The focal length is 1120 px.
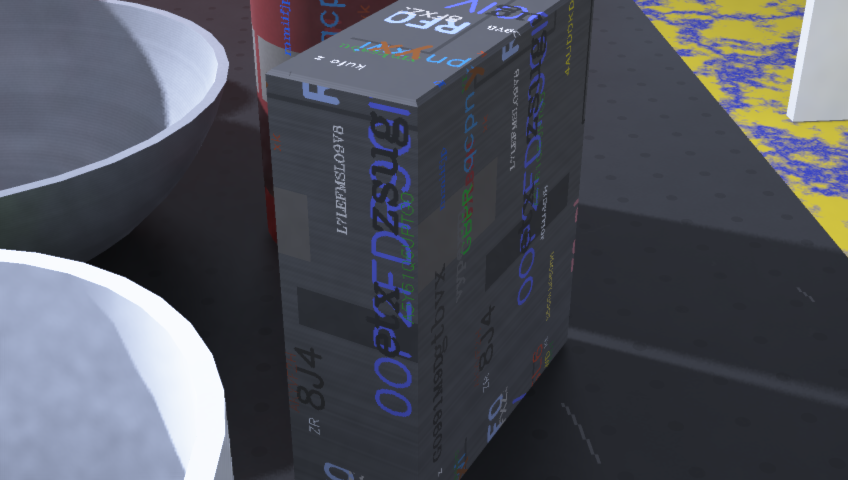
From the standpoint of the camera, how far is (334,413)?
0.699 ft

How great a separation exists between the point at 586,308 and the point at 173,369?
166 mm

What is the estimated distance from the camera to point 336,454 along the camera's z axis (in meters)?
0.22

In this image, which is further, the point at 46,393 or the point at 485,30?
the point at 485,30

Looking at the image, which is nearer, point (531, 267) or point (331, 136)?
point (331, 136)

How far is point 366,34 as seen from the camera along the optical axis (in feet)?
0.65

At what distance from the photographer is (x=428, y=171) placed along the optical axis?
18.1 cm

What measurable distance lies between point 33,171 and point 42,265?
210 mm

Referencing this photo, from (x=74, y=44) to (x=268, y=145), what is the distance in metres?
0.10

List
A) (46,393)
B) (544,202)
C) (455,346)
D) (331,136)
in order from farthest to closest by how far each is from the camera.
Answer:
(544,202) > (455,346) > (331,136) > (46,393)

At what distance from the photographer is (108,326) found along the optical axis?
14.8 cm

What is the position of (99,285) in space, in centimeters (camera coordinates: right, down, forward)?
(-4.2, 0.6, 14.5)

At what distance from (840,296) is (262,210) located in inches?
6.45

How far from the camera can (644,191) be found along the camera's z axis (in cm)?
34.4

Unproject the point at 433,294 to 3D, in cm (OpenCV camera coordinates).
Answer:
(0.2, 0.9, 19.5)

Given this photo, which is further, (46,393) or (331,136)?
(331,136)

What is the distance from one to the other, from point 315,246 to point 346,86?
0.03 m

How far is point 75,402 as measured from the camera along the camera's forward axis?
15.9 cm

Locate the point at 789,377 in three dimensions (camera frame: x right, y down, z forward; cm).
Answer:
(8.6, 3.2, 26.2)

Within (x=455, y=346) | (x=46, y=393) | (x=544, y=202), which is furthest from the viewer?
(x=544, y=202)

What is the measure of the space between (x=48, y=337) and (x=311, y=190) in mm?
53

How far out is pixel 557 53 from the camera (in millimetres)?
220

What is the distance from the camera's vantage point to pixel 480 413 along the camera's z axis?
0.758ft
